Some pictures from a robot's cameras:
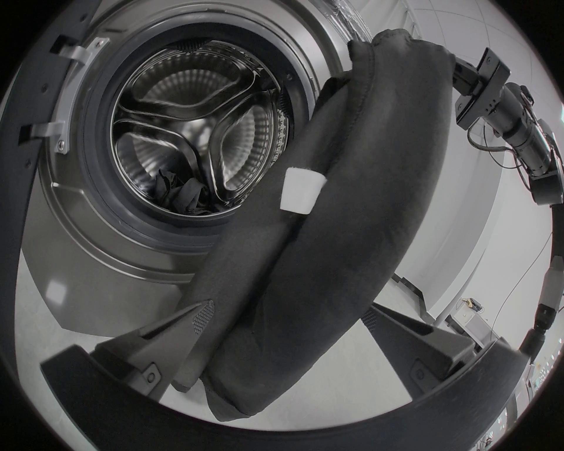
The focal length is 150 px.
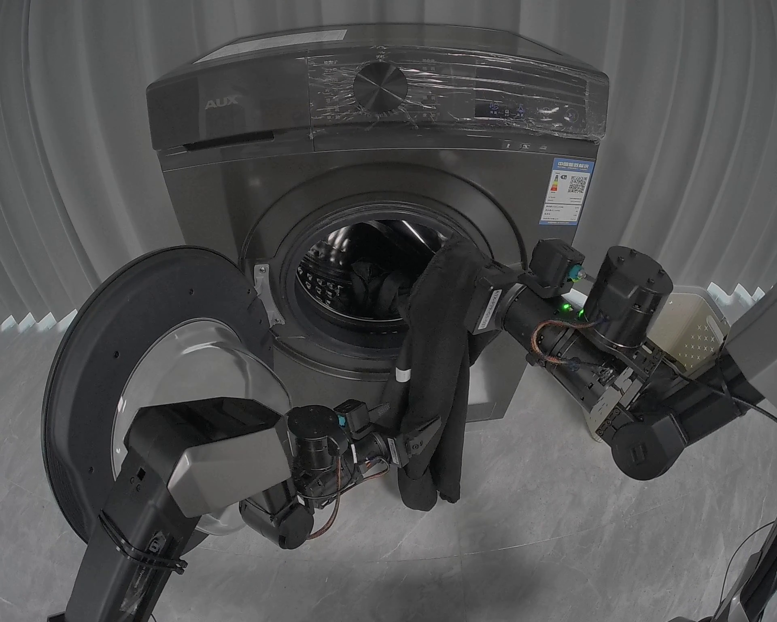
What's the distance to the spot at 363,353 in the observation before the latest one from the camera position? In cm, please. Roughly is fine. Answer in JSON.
{"result_cm": 50}

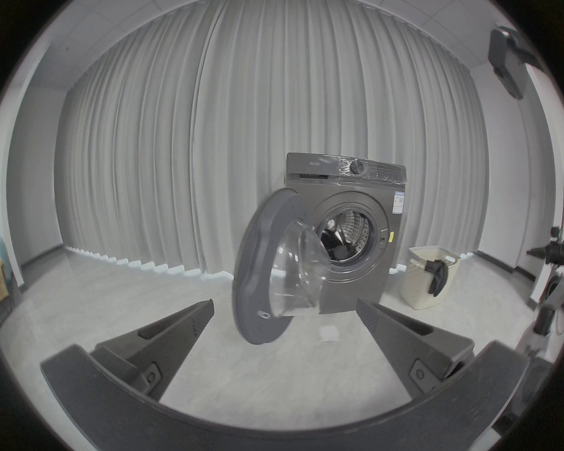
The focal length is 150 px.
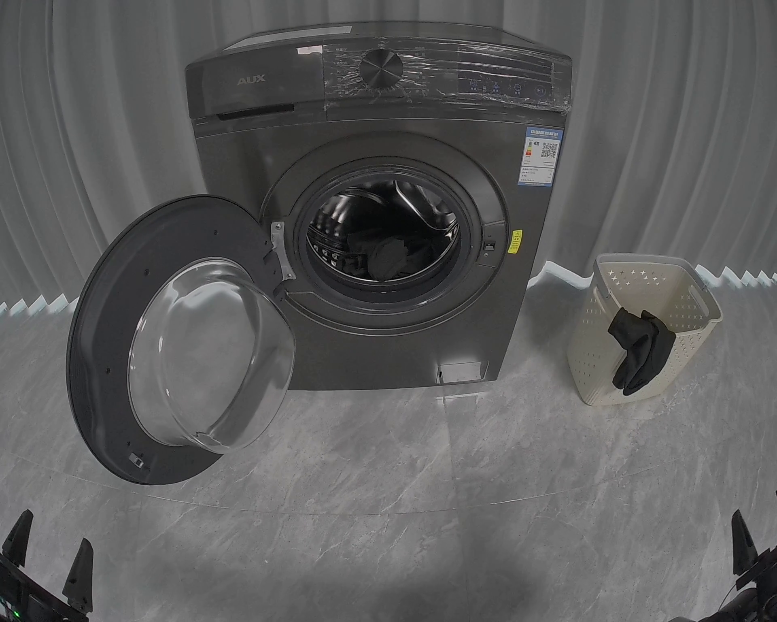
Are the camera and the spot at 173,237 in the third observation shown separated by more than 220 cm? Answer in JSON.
{"result": false}

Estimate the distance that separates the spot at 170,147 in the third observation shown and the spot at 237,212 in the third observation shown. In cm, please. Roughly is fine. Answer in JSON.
{"result_cm": 73}

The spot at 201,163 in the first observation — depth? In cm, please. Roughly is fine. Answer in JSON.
{"result_cm": 39}

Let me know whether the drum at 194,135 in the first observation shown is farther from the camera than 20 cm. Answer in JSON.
{"result": true}

